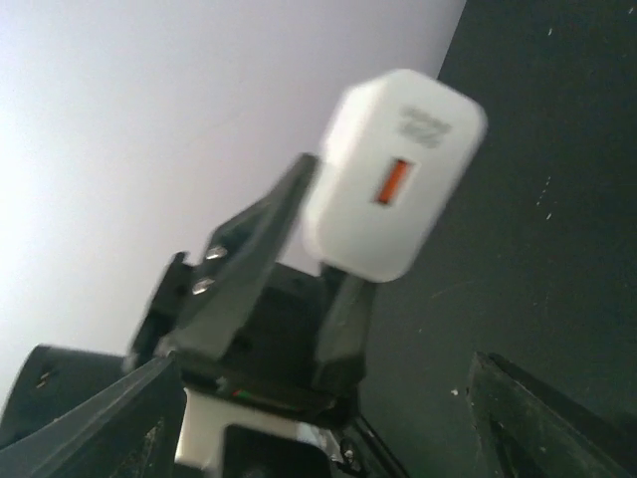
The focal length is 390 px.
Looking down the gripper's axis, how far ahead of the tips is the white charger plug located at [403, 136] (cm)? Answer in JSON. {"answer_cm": 2.4}
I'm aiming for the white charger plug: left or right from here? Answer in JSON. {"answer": "right"}
